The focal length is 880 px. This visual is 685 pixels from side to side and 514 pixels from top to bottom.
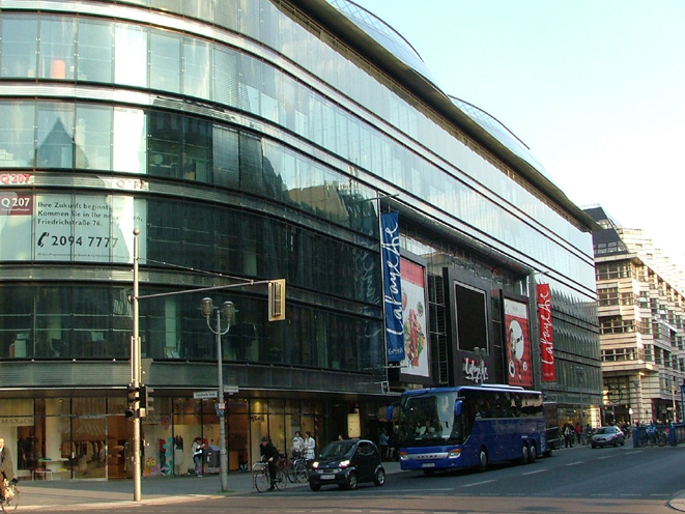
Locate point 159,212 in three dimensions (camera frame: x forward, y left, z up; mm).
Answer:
(38080, 7972, 1913)

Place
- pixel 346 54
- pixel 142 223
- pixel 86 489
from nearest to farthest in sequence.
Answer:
pixel 86 489 → pixel 142 223 → pixel 346 54

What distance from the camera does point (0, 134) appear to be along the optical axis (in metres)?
36.7

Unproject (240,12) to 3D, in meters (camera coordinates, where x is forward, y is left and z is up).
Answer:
(42.80, 4.94, 11.87)

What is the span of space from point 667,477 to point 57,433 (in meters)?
24.1

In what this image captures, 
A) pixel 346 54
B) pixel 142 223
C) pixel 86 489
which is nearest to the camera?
pixel 86 489

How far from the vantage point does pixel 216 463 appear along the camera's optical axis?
38879 mm

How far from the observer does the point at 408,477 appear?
117ft

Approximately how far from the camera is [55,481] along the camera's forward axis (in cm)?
3590

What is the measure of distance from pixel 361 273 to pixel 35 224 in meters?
20.4

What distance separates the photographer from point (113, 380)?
1419 inches

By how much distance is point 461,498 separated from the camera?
22.8 metres

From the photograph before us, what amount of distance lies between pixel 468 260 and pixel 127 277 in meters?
38.9

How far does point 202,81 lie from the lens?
4038 cm

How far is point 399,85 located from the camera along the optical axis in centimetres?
6067

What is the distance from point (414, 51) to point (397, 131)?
11.9 metres

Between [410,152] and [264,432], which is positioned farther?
[410,152]

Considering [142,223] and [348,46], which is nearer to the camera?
[142,223]

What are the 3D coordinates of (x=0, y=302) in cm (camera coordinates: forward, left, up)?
(3542, 1386, -183)

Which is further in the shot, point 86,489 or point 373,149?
point 373,149

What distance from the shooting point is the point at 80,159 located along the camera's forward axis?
37.1 metres

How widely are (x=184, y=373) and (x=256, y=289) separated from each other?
5.65 meters

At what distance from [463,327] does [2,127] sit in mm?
36726
